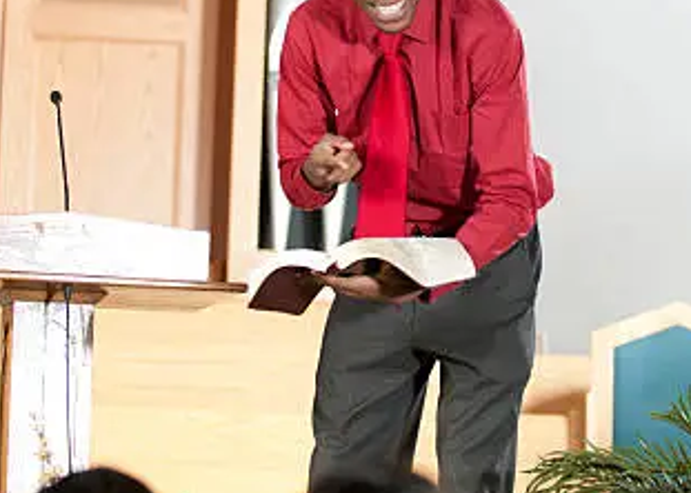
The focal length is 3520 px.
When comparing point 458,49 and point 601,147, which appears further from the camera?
point 601,147

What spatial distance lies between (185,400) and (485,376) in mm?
4138

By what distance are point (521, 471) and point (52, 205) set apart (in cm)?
308

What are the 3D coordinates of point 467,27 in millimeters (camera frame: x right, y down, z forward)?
(223, -400, 6438)

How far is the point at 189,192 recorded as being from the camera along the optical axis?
12.5 meters

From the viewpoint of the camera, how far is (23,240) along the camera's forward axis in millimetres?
6557

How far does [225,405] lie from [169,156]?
2.25 meters

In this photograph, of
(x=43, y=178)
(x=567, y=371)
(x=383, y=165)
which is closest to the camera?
(x=383, y=165)

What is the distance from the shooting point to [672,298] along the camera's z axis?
14.0m

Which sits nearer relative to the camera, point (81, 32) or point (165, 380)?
point (165, 380)

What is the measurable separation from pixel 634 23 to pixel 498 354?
790cm

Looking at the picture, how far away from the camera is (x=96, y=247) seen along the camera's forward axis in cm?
666

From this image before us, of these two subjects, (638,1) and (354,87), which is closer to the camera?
(354,87)

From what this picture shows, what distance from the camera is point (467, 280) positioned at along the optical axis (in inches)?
252

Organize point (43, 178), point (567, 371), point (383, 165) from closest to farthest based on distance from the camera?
point (383, 165) < point (567, 371) < point (43, 178)

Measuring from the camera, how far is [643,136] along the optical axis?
14.1 meters

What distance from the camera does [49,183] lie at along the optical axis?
1244 cm

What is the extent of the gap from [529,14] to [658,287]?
121 cm

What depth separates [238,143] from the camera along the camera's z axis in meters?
12.1

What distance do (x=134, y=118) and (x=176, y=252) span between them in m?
5.76

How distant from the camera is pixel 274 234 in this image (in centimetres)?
1212

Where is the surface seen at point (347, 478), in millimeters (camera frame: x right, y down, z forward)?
(2, 204, 3093)

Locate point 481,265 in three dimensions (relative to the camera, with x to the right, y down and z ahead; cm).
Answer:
(24, 3, 626)
